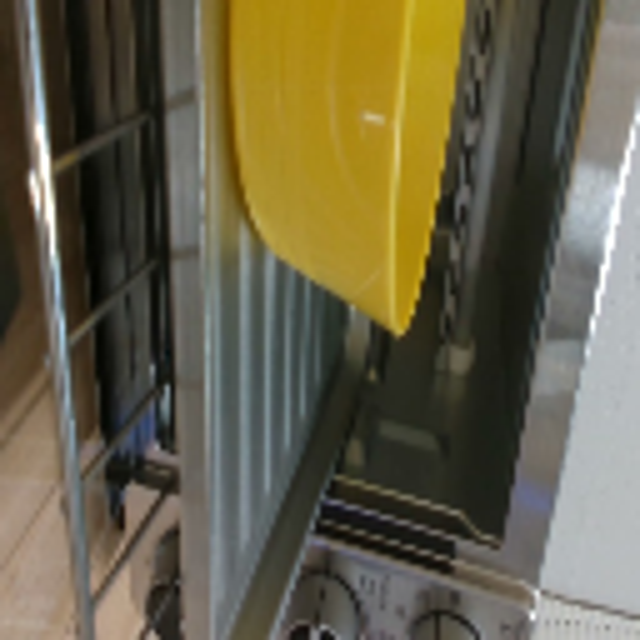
oven (x, y): (462, 437)
direct distance the point at (427, 547)–the point at (417, 257): 11.8 centimetres
baking sheet pixel: (252, 377)
